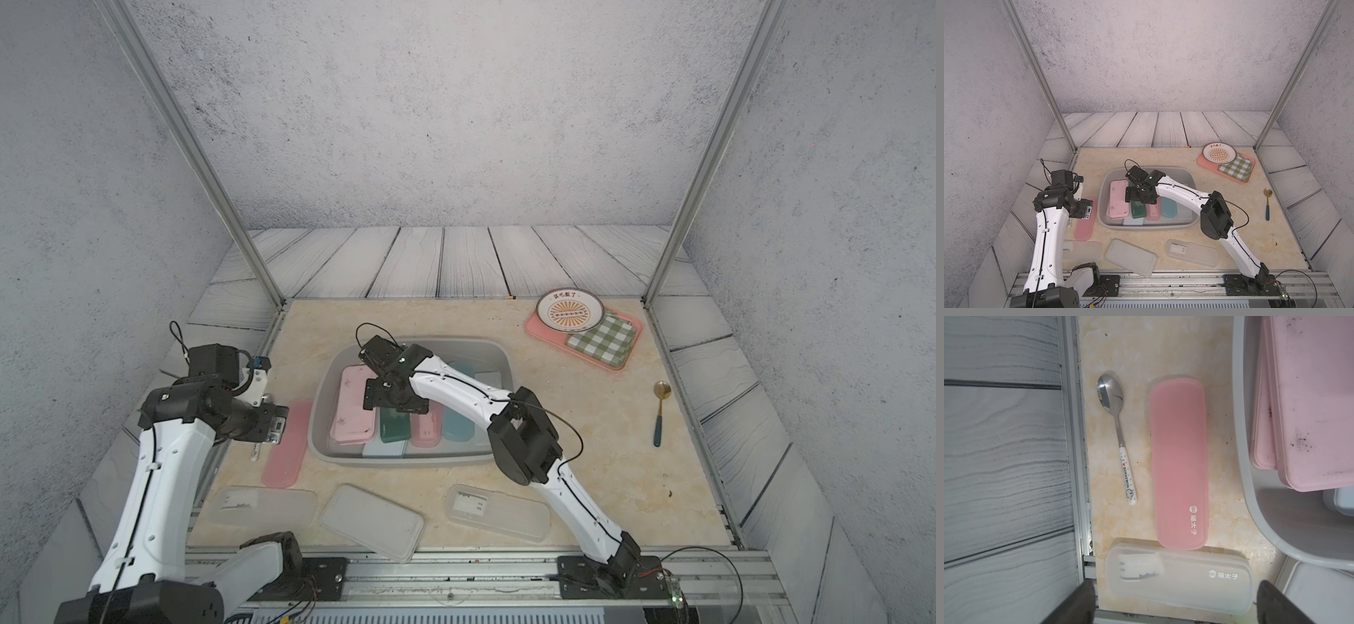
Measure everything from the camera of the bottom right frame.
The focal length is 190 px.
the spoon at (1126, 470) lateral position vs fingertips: Left by 6.1cm
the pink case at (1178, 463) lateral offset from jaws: Right by 1.4cm
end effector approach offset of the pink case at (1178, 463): 17.0cm
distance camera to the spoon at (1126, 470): 27.8cm
